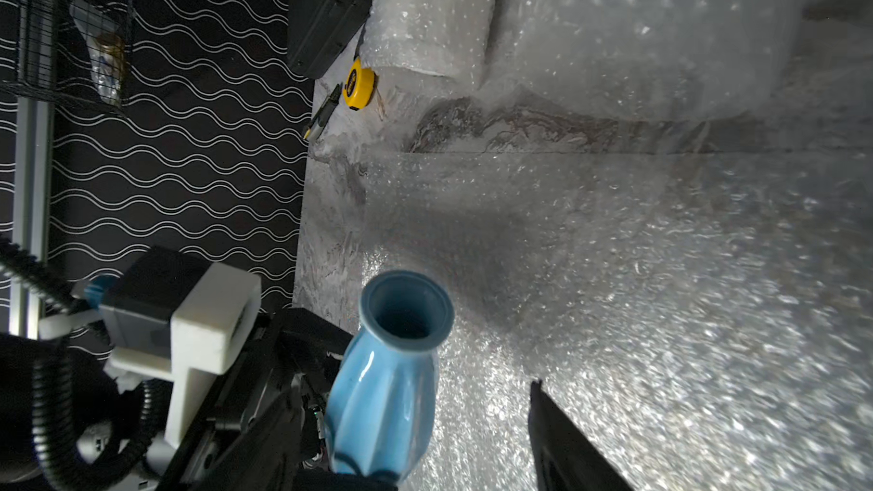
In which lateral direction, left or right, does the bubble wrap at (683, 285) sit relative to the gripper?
right
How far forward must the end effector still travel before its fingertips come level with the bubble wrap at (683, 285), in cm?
7.0 cm
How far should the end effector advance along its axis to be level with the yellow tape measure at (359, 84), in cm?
39.4 cm
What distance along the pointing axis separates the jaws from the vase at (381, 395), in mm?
40 mm
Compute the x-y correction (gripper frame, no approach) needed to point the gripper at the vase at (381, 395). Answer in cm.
1.8 cm left, 4.5 cm down
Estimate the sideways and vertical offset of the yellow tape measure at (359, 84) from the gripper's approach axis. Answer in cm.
8.1 cm left, 5.7 cm up
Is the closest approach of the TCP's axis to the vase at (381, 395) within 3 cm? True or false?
false
